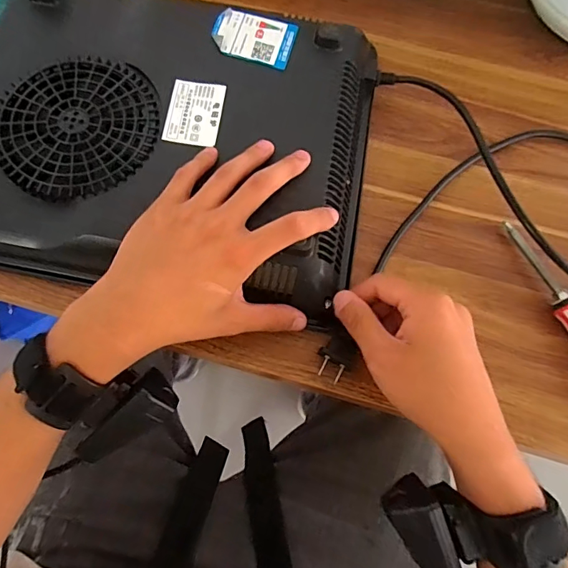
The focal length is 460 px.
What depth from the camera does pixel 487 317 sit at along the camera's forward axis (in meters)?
0.370

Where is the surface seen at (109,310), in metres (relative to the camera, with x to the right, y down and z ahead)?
(-0.104, 0.016, 0.264)

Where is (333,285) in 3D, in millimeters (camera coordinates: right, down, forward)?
(35, 1, 338)

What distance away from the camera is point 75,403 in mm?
258

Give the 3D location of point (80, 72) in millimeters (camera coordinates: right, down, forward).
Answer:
(-160, -167, 340)

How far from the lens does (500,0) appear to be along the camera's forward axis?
47.2 cm

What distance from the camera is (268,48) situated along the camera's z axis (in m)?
0.361

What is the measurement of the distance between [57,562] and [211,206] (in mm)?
375

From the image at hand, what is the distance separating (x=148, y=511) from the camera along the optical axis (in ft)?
1.443

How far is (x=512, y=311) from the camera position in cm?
37.7

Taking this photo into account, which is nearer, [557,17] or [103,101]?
[103,101]

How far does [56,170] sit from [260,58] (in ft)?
0.594

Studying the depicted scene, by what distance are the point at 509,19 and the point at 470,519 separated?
0.458 metres

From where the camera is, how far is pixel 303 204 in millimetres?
329

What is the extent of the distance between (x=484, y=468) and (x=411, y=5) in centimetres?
44.1

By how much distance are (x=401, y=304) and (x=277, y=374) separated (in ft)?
0.349

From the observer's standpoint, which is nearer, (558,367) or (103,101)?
(103,101)

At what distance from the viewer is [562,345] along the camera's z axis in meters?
0.372

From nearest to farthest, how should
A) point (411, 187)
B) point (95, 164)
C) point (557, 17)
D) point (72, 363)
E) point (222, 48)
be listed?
point (72, 363) → point (95, 164) → point (222, 48) → point (411, 187) → point (557, 17)

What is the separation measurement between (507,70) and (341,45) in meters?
0.189

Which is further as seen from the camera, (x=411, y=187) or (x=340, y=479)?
(x=340, y=479)

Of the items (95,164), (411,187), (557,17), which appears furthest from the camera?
(557,17)

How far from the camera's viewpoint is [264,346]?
1.146ft
